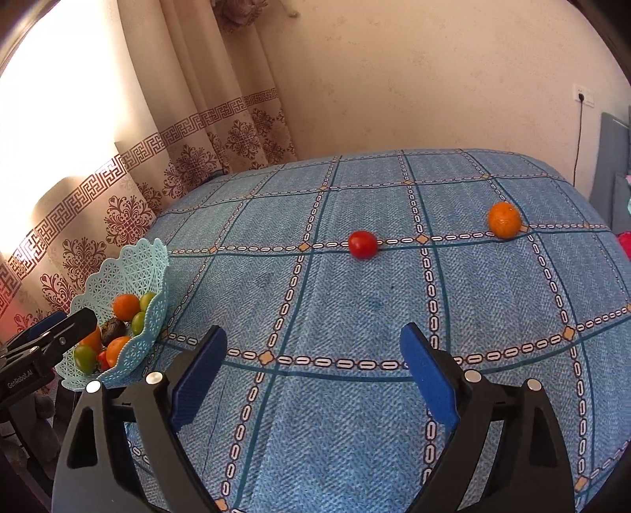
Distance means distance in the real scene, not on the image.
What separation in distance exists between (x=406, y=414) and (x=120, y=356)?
0.21m

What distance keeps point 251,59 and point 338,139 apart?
542 mm

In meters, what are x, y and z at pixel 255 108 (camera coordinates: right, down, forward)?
(-0.250, -0.658, 0.884)

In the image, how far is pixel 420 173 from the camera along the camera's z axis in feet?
1.10

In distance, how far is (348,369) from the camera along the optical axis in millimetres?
157

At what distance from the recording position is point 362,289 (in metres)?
0.21

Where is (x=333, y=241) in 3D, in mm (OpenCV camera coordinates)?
(21, -20, 259)

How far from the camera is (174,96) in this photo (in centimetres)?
44.1

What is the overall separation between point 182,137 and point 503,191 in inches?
27.88

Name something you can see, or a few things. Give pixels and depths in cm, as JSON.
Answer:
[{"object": "tomato", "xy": [363, 244], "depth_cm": 22.2}]

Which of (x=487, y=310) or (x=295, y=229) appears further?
(x=295, y=229)

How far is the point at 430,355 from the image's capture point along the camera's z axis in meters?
0.08

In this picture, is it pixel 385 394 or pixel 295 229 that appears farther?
pixel 295 229

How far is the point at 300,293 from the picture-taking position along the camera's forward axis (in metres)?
0.22

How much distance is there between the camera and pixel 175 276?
28.4 cm

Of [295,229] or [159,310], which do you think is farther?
[295,229]

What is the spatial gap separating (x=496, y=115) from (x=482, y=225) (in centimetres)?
94.5

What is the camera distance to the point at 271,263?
26.0 cm
